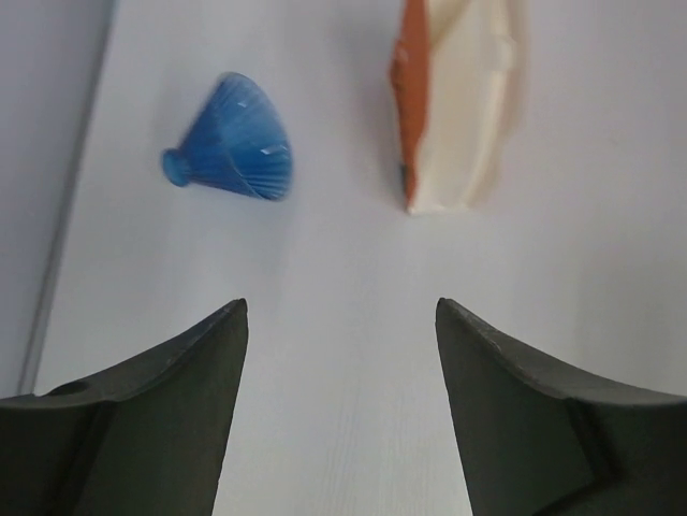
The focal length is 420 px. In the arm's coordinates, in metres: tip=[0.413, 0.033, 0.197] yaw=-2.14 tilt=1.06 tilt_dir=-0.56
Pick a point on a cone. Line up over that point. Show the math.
Cone: pixel (234, 149)
Going straight down, the gripper lands at: (350, 326)
Error right in the picture ≈ -0.078 m
Error up in the picture ≈ 0.120 m
Picture right, in the arm's axes = (cos(yaw), sin(yaw)) = (cos(-2.14), sin(-2.14)) = (-0.539, -0.842)
Picture up, in the arm's axes = (-sin(yaw), cos(yaw)) = (0.842, -0.539)
Move = error right · picture right + error up · picture up = -0.078 · (-0.539, -0.842) + 0.120 · (0.842, -0.539) = (0.143, 0.001) m
Target = tip + move = (0.413, 0.033) + (0.143, 0.001) = (0.556, 0.034) m
Distance to move = √(0.143² + 0.001²) = 0.143 m
Lined up to begin with (within 0.02 m)? 0.143 ≥ 0.02, so no
